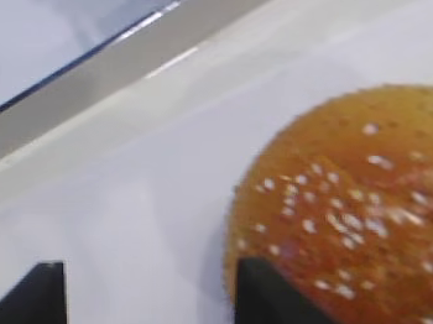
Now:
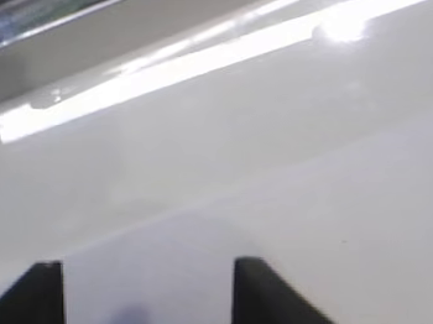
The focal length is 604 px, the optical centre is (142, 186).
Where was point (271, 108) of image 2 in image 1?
[411, 10]
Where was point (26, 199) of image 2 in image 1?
[215, 114]
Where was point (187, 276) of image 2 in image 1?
hidden
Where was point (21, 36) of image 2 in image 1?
out of view
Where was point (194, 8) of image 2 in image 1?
out of view
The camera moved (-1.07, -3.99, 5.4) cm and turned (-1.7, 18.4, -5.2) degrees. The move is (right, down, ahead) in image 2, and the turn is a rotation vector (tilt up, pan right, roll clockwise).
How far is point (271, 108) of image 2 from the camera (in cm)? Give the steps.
Same point in image 1: (411, 10)
Lens distortion: small
With the camera's turn undone = (411, 10) rotated by (1.7, -18.4, 5.2) degrees = (217, 21)
Shift in y = 21 - 108 = -87 px
Pixels from centre = 21 - 186 = -165 px
Depth = (focal length · move down - pixels from centre · move ahead) / shift = (604 · (-3.99) - (-165) · 5.4) / (-87) = (-2409.96 - (-891)) / (-87) = -1518.96 / (-87) = 17.5 cm
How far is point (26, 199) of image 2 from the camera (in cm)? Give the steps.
Same point in image 1: (215, 114)
Lens distortion: small
With the camera's turn undone = (215, 114) rotated by (1.7, -18.4, 5.2) degrees = (26, 93)
Shift in y = 93 - 199 = -106 px
Pixels from centre = 93 - 186 = -93 px
Depth = (focal length · move down - pixels from centre · move ahead) / shift = (604 · (-3.99) - (-93) · 5.4) / (-106) = (-2409.96 - (-502.2)) / (-106) = -1907.76 / (-106) = 18.0 cm
